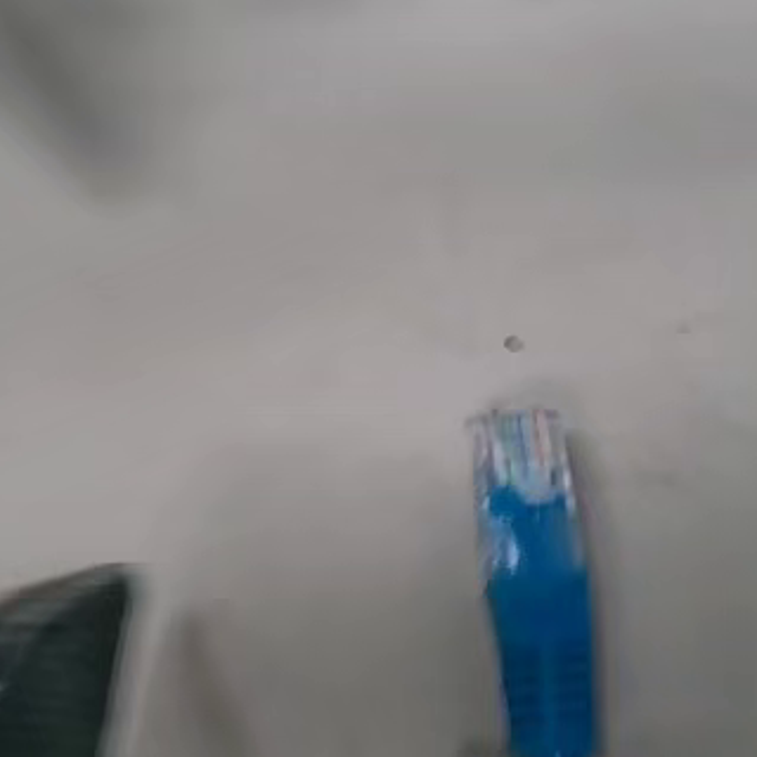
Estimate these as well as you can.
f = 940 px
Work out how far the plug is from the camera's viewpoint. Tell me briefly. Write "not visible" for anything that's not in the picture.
The distance between the lens and the plug is 0.114 m.
